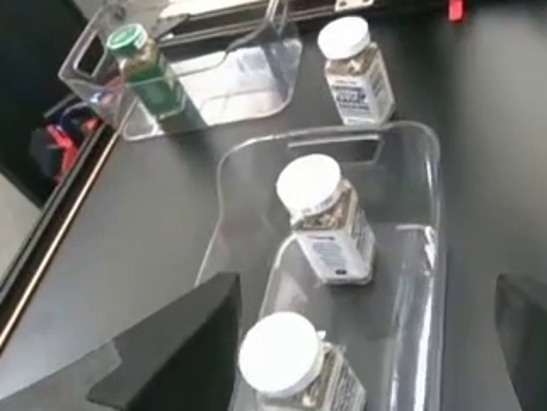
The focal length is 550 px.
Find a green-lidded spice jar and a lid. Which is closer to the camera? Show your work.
Green-lidded spice jar: pixel (150, 79), depth ≈ 60.9 cm
Lid: pixel (283, 343), depth ≈ 30.2 cm
Compare the depths: 30.2 < 60.9
Closer to the camera: lid
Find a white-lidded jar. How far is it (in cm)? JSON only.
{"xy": [302, 379], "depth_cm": 29.0}
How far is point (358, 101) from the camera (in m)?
0.516
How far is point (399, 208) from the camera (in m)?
0.454
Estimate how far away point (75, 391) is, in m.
0.061
